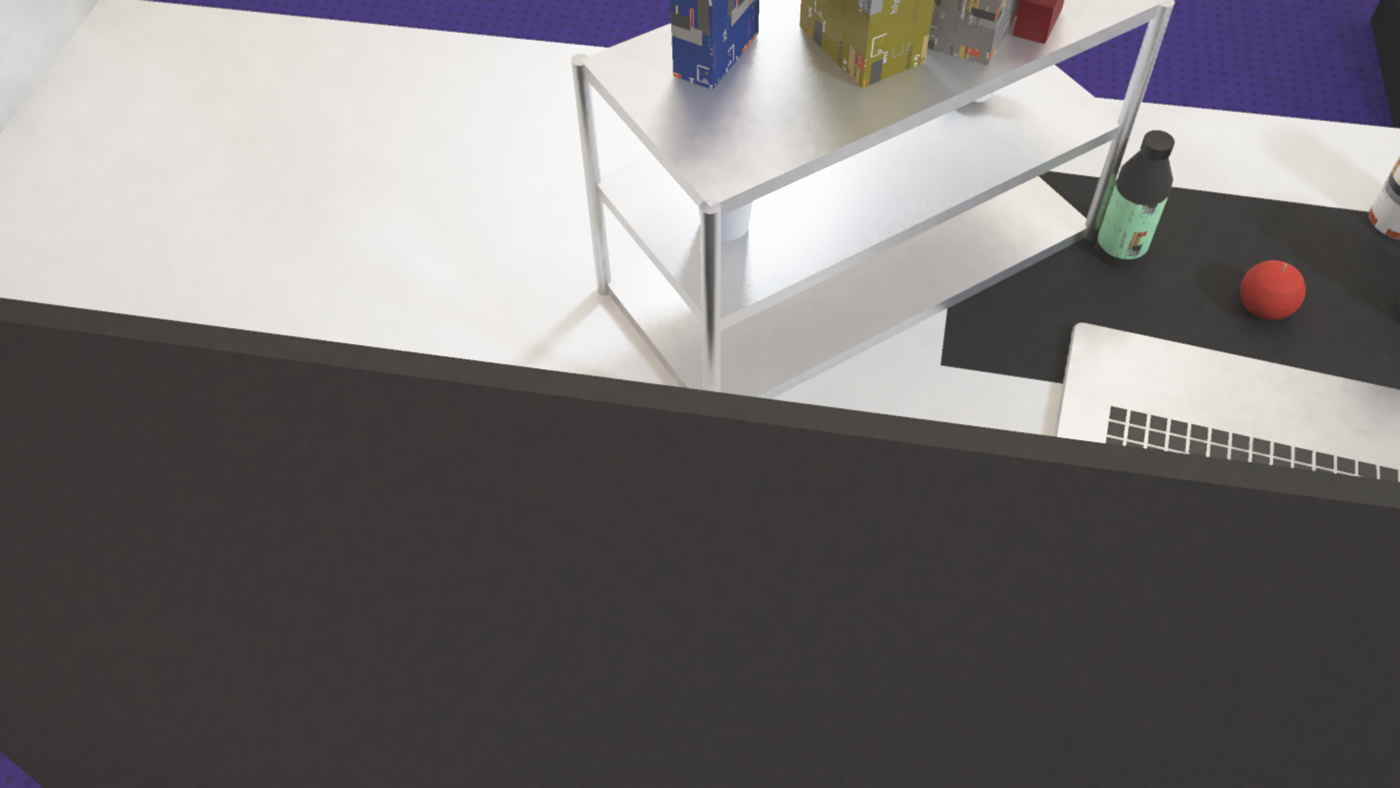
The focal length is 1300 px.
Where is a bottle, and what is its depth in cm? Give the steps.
Location: (1137, 202)
Edge pixels: (1113, 190), (1163, 207)
Span in the image = √((1163 - 1113)² + (207 - 190)²) = 53 px
Real span ≈ 5.2 cm
Distance from the camera = focal length × real span / span in the image = 1300 × 5.2 / 53 = 127.5 cm
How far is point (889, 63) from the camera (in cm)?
109.5
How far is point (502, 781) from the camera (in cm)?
146.3
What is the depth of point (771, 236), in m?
1.194
